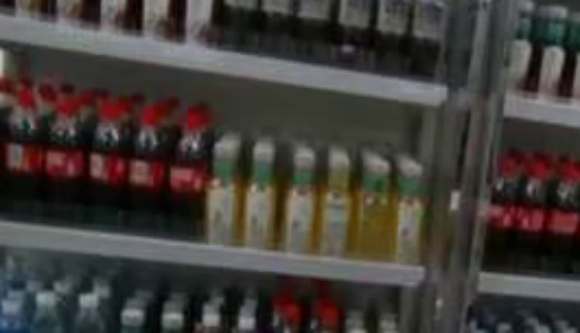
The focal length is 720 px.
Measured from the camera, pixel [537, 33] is 145.0 cm away.
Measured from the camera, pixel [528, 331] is 151.0 cm away.
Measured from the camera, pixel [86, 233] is 137.4 cm away.
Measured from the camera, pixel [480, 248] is 128.6 cm away.
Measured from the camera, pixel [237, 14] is 143.1 cm away.
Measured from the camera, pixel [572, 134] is 169.7 cm away.
